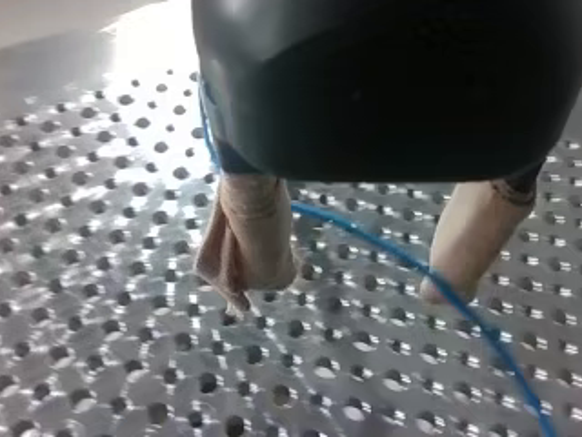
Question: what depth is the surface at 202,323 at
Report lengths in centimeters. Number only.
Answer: 22.3

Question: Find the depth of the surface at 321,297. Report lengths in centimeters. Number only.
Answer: 23.3

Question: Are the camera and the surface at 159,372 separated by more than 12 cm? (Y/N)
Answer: Y.

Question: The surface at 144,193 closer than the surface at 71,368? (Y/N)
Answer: N.

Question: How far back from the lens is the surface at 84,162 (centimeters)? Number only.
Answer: 27.1

